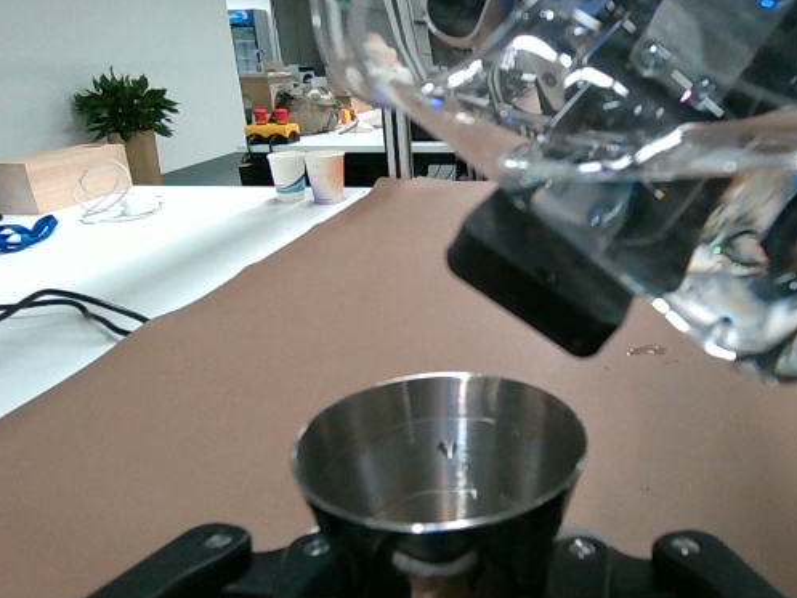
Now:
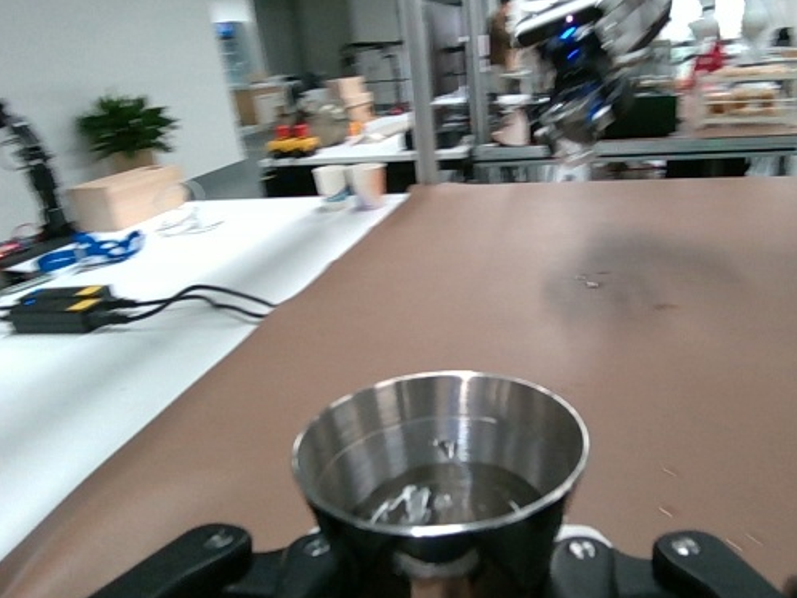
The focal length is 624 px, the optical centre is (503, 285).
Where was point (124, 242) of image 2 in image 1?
[31, 228]
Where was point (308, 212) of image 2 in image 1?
[259, 203]
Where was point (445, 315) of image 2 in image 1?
[355, 344]
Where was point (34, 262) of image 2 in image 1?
out of view
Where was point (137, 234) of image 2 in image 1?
[49, 220]
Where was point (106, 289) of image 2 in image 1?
out of view
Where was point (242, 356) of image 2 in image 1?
[67, 390]
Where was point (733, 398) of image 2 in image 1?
[727, 513]
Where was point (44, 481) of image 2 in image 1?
out of view
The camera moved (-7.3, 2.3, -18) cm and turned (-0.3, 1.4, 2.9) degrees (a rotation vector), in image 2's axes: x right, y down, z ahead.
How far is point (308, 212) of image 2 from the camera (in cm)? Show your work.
In image 1: (259, 203)
Lens distortion: small
Corrected for the turn = (259, 203) rotated by (0.3, -1.4, -2.9) degrees = (237, 212)
Parallax in x = 237 - 308 = -71 px
Pixels from centre = 237 - 503 = -266 px
Depth = (focal length * move right - pixels from centre * move ahead) / parallax = (624 * (-7.3) - (-266) * (-18)) / (-71) = (-4555.2 - 4788) / (-71) = -9343.2 / (-71) = 131.6 cm
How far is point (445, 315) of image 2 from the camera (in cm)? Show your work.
In image 1: (355, 344)
Lens distortion: small
Corrected for the turn = (355, 344) rotated by (0.3, -1.4, -2.9) degrees = (342, 349)
Parallax in x = 342 - 445 = -103 px
Pixels from centre = 342 - 503 = -161 px
Depth = (focal length * move right - pixels from centre * move ahead) / parallax = (624 * (-7.3) - (-161) * (-18)) / (-103) = (-4555.2 - 2898) / (-103) = -7453.2 / (-103) = 72.4 cm
